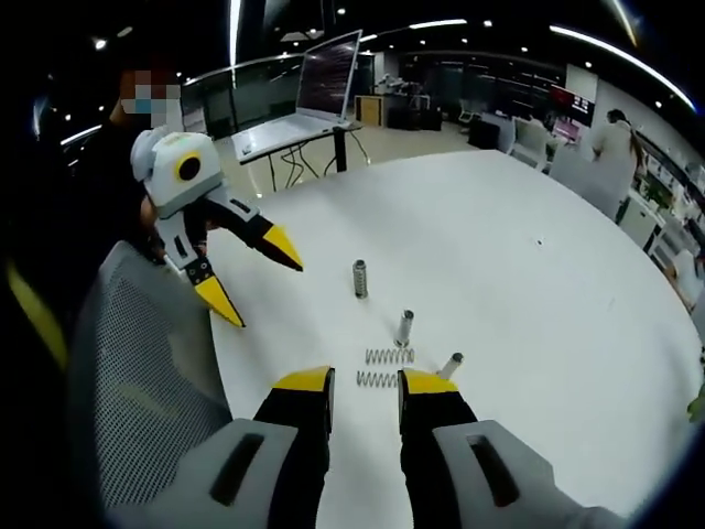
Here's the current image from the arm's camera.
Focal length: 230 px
true distance the spot at pixel (227, 99) to the spot at pixel (268, 225) (cm): 566.3
depth separation the spot at pixel (268, 225) to the spot at pixel (227, 99) (cm): 324.3
the spot at pixel (345, 335) range from camera (cm): 26.7
